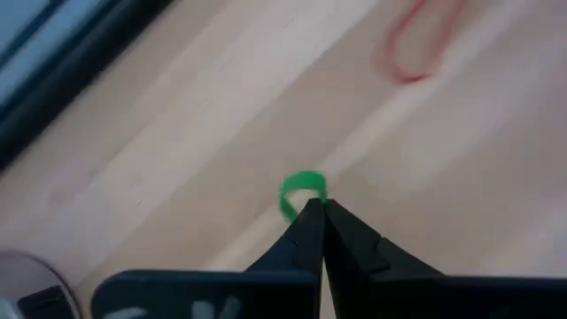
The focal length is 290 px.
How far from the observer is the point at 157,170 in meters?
0.177

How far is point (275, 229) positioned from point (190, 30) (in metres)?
0.135

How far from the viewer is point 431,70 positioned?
15.7 cm

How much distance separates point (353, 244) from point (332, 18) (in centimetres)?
14.4

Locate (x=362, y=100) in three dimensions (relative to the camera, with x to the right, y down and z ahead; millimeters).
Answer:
(43, -35, 161)

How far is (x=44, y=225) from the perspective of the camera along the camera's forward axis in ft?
0.613

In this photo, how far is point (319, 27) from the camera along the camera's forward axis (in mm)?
169

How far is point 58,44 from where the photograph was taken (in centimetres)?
18.8

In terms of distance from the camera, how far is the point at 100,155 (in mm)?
185

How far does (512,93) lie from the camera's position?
149 mm

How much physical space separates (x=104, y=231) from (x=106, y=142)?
0.057m

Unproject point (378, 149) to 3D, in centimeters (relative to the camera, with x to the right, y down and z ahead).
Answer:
(5.1, -0.7, 15.8)

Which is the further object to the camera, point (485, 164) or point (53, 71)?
point (53, 71)

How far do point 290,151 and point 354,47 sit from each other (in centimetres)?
7.1

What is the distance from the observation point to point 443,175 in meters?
0.151

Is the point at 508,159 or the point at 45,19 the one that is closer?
the point at 508,159

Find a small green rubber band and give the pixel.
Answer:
(302, 184)
